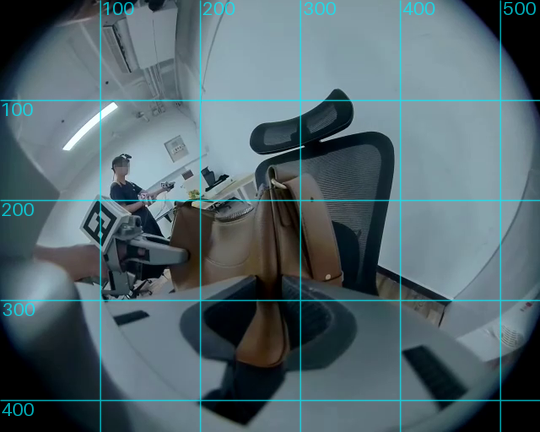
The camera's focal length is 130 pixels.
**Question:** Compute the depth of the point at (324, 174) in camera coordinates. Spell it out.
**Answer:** four hundred thirteen millimetres

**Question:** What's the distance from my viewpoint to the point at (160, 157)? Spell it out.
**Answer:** two thousand four hundred eighteen millimetres

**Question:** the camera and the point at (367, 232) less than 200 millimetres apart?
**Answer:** no

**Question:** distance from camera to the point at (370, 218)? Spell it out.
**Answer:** three hundred nineteen millimetres

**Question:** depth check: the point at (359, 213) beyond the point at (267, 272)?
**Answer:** yes

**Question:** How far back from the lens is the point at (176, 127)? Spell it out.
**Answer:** two thousand four hundred four millimetres

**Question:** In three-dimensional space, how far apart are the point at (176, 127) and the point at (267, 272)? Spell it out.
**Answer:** three thousand nine hundred sixty-six millimetres

